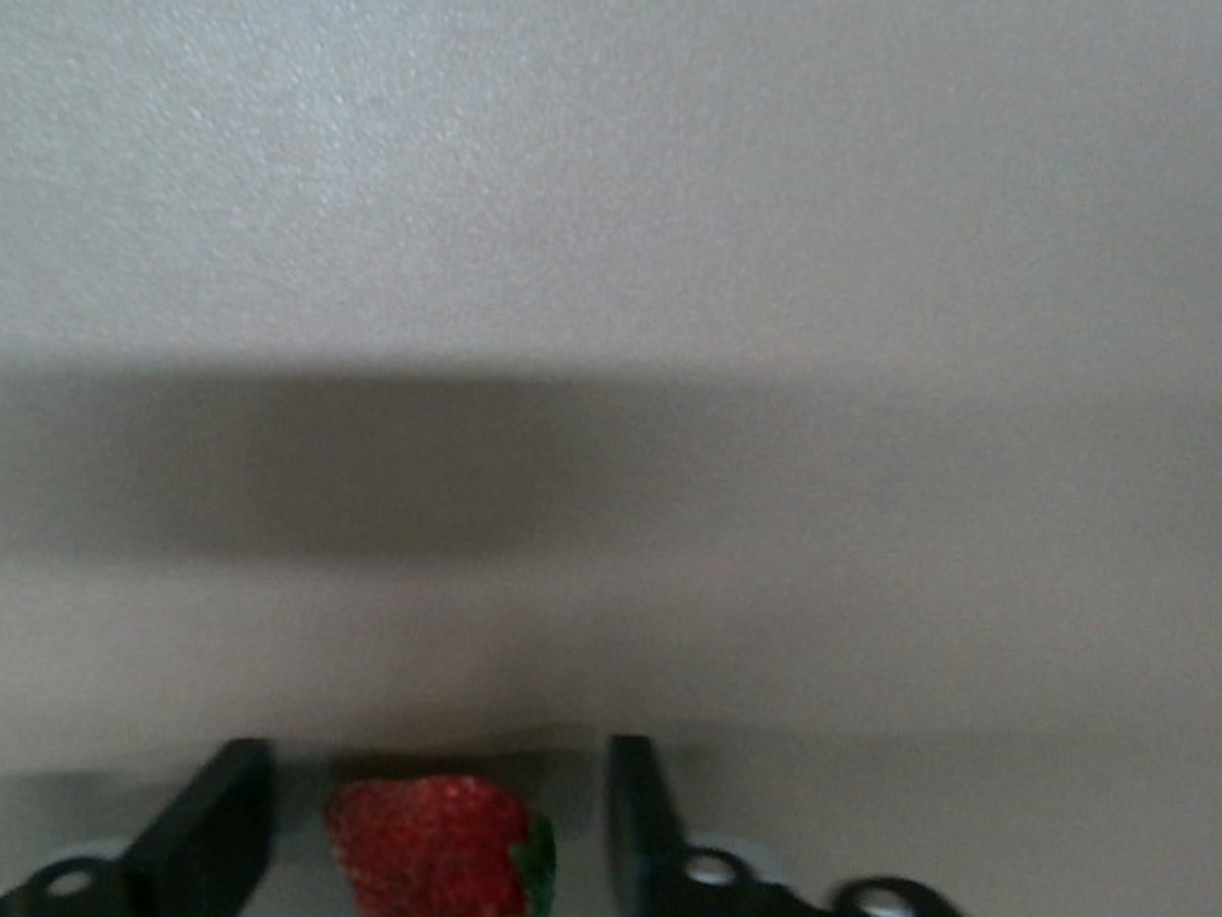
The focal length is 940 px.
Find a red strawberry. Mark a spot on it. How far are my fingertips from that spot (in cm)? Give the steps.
Where the fingertips would meet: pixel (434, 781), depth ≈ 16.4 cm
Red strawberry: pixel (446, 858), depth ≈ 13.3 cm
Forward = object depth − fingertip depth = 13.3 − 16.4 = -3.1 cm
Right of the fingertips ≈ 0.4 cm
Down from the fingertips ≈ -0.1 cm
Straight-line distance = √(forward² + right² + down²) = √((-3.1)² + 0.4² + (-0.1)²) = 3.1 cm
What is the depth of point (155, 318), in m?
0.134
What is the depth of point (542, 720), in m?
0.152
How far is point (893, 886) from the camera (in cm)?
10.6
